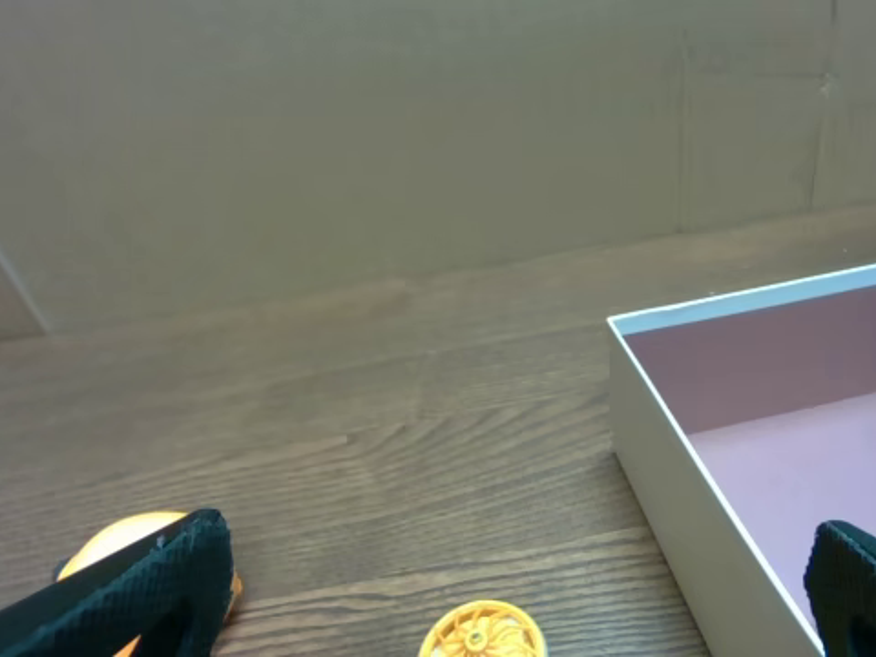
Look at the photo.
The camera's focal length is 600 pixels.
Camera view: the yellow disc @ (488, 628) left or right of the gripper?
Left.
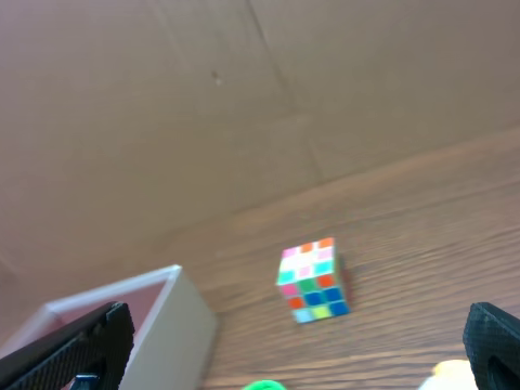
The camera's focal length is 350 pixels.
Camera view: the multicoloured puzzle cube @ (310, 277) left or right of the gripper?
Right.
